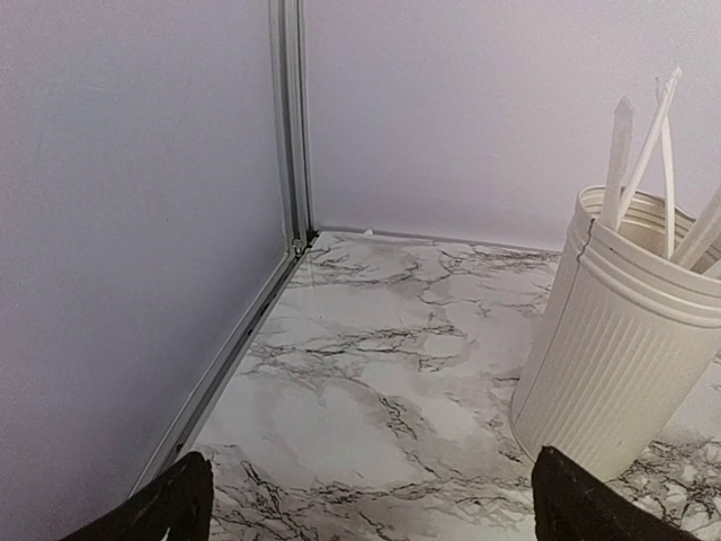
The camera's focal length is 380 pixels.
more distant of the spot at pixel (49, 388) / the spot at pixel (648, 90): The spot at pixel (648, 90)
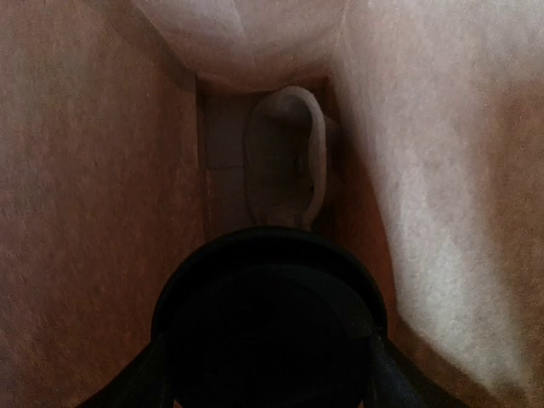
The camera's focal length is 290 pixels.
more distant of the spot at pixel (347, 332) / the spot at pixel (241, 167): The spot at pixel (241, 167)
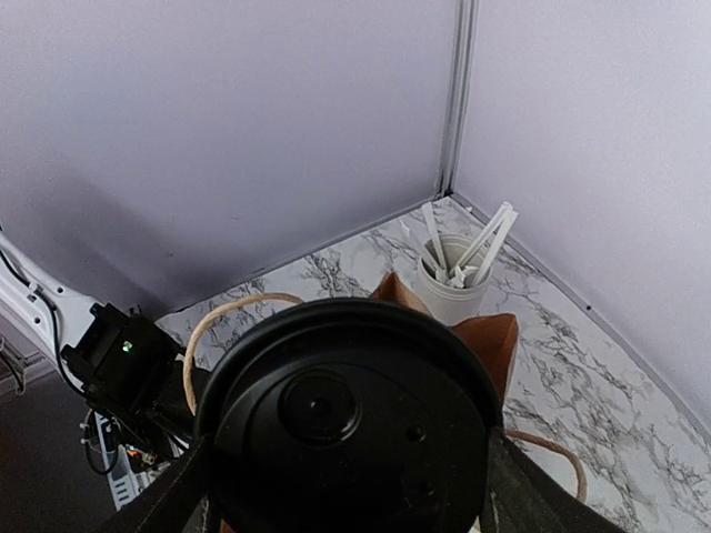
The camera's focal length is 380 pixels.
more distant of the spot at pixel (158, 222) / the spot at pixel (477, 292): The spot at pixel (158, 222)
